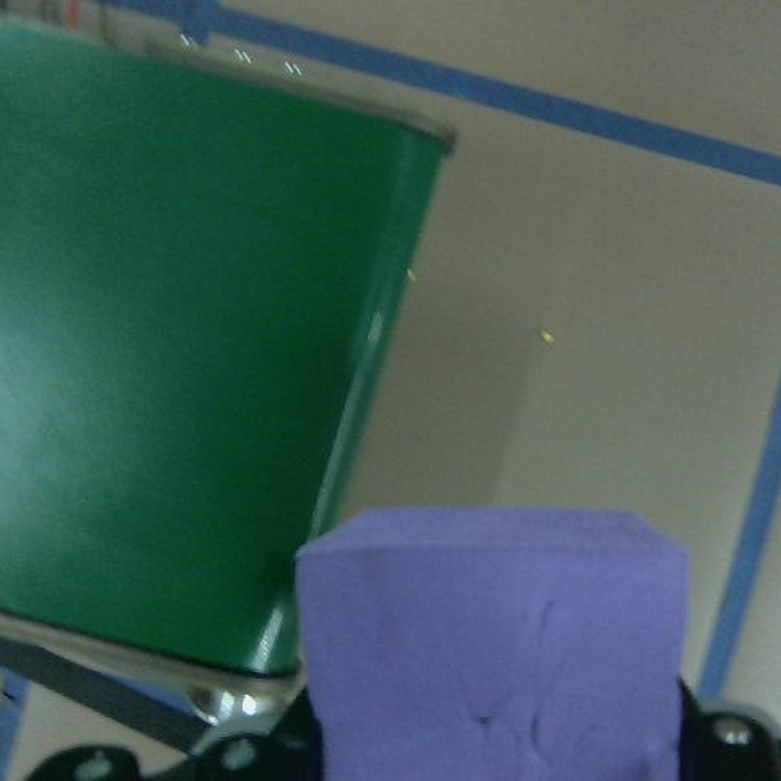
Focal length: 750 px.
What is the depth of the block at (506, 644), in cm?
10.9
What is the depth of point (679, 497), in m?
0.268
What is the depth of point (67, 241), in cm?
19.9
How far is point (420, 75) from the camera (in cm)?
27.0
